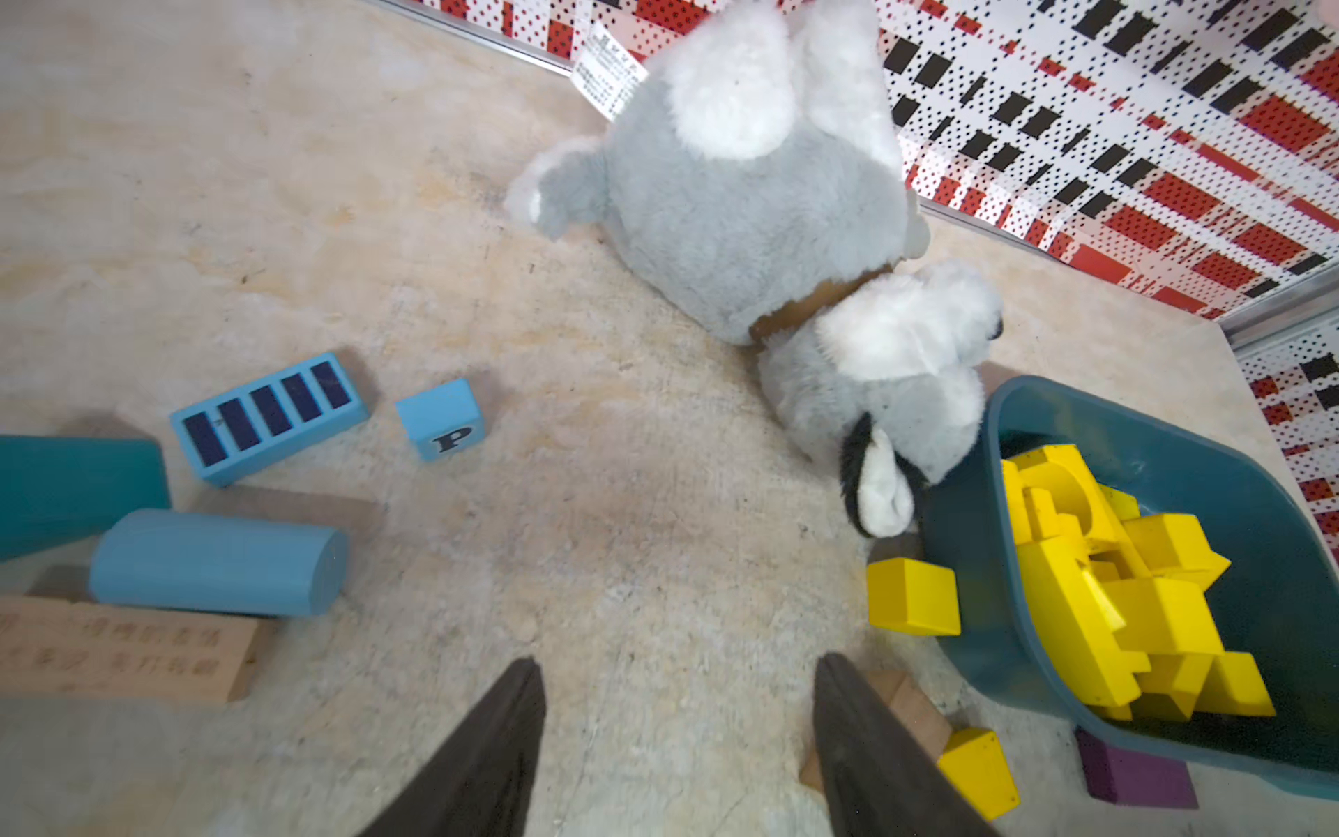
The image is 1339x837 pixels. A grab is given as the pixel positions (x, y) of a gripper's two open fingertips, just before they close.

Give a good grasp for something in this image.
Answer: [[379, 467], [506, 403]]

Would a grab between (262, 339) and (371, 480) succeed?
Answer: Yes

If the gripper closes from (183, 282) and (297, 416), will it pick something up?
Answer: No

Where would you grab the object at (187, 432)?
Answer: [[255, 371], [311, 475]]

